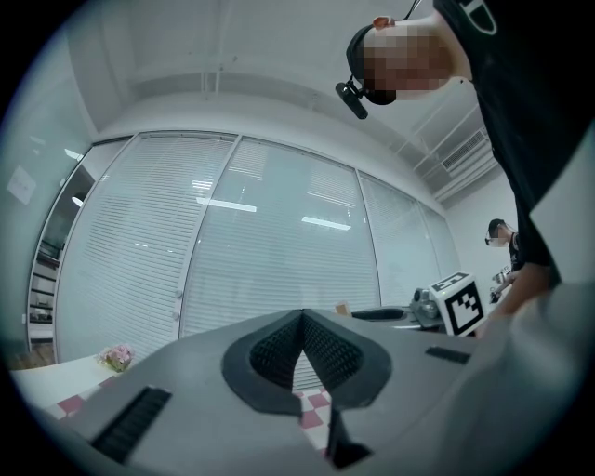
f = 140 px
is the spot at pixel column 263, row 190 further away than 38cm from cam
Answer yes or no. yes
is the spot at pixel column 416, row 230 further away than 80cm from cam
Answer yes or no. yes
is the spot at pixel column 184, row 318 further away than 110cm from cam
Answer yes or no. no
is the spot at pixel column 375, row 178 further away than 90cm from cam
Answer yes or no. yes
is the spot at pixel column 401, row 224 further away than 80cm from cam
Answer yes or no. yes
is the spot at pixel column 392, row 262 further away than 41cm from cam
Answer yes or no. yes
